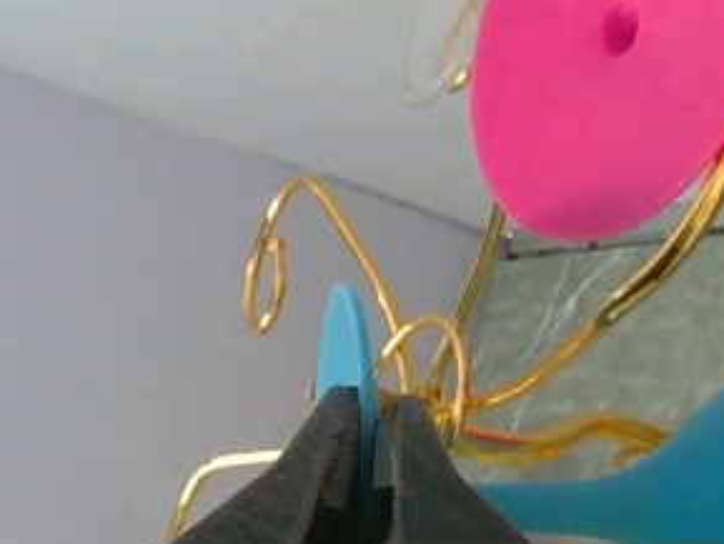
1. the depth at point (169, 179)? Answer in cm.
82.5
2. What's the range from the camera to point (326, 460)? Answer in cm.
11.1
3. Depth reading at point (695, 66)? Answer in cm.
15.0
4. Which one is more in the foreground, point (627, 11) or point (414, 457)?
point (414, 457)
5. farther from camera: point (159, 194) or point (384, 409)?
point (159, 194)
6. What's the as-the-crow-flies distance from point (159, 194) to point (169, 179)? Answer in cm.
1.5
7. Using depth, how far is point (695, 66) from point (384, 409)? Answer in cm.
7.1
